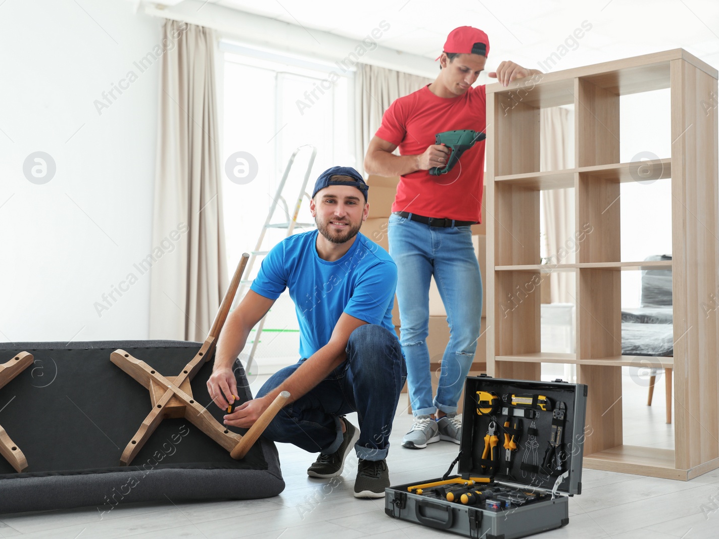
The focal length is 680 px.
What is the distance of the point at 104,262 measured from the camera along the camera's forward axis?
467 centimetres

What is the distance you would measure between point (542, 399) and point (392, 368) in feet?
1.37

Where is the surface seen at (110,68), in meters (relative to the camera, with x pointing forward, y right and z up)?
(4.69, -1.72, 1.39)

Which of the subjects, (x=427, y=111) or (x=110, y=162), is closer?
(x=427, y=111)

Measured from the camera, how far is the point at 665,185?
6.71 m

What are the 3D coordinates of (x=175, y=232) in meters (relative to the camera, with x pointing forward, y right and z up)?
(4.94, -1.34, 0.27)

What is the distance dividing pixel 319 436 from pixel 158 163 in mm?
3484

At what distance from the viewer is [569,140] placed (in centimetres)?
740

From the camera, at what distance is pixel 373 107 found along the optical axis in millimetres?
6079

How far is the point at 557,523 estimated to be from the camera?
153cm

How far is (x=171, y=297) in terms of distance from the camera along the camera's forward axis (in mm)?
4898

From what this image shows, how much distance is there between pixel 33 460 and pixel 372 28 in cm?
457

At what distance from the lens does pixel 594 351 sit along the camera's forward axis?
90.2 inches

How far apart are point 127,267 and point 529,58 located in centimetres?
386

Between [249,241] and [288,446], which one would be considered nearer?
[288,446]

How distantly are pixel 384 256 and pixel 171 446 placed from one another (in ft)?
2.50

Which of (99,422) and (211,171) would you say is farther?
(211,171)

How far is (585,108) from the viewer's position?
2.25m

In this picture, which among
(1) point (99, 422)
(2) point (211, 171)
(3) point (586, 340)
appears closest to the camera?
(1) point (99, 422)

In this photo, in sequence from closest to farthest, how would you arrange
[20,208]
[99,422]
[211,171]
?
1. [99,422]
2. [20,208]
3. [211,171]

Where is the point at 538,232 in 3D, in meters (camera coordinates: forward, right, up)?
(2.55, 0.66, 0.14)

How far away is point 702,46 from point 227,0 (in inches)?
155

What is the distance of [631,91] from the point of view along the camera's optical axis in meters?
2.34
